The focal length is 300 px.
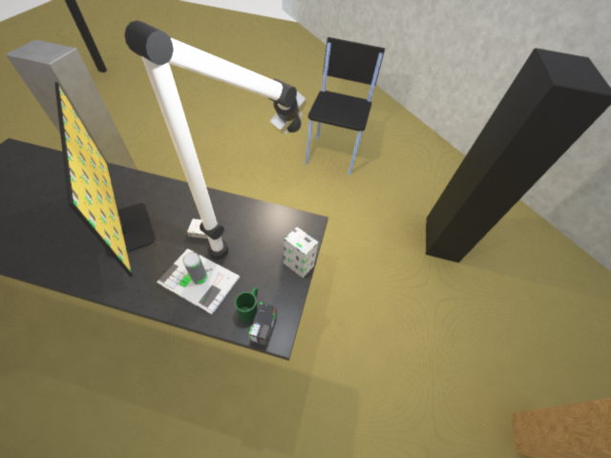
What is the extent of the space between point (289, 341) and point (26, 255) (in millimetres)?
994

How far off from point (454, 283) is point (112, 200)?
197.3 centimetres

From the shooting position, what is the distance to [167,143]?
261.0cm

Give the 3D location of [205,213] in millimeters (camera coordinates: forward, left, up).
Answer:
(916, 307, 48)

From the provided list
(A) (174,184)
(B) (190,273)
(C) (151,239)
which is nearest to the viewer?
(B) (190,273)

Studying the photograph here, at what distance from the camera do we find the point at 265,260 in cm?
112.6

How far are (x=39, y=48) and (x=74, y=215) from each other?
930 mm

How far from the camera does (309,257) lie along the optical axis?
3.328 feet

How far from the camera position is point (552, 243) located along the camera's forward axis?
2248mm

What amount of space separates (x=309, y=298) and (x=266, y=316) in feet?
3.118

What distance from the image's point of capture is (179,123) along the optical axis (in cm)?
66.4

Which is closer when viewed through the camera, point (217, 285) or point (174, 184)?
point (217, 285)

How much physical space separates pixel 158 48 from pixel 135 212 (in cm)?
83.6

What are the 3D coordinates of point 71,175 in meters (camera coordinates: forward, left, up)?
(0.736, 0.579, 0.133)

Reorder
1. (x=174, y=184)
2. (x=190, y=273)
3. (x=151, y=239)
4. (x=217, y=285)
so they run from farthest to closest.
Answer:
(x=174, y=184) → (x=151, y=239) → (x=217, y=285) → (x=190, y=273)

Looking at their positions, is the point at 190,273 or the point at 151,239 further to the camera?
the point at 151,239

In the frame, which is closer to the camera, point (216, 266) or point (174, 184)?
point (216, 266)

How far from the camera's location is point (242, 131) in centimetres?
279.0

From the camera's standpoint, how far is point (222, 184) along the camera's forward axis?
236.6 cm

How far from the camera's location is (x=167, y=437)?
1386 millimetres

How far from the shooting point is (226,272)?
1073 mm

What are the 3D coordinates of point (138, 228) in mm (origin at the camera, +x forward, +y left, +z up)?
(1160, 648, 2)

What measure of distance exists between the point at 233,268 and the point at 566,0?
8.314ft
